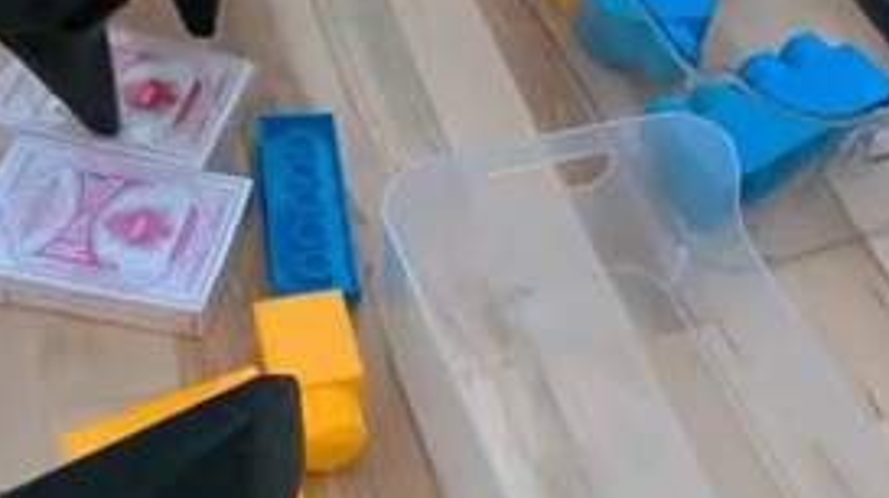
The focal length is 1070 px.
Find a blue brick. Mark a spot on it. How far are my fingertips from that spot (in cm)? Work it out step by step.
Where the fingertips would meet: pixel (694, 422), depth ≈ 10.9 cm
Blue brick: pixel (314, 258), depth ≈ 41.3 cm
Ahead = object depth − fingertip depth = 41.3 − 10.9 = 30.4 cm
Right of the fingertips ≈ -11.8 cm
Down from the fingertips ≈ -1.2 cm
Total distance = √(ahead² + right² + down²) = √(30.4² + (-11.8)² + (-1.2)²) = 32.6 cm
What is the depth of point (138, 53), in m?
0.457
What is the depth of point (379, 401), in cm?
39.6
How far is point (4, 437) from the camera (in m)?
0.357
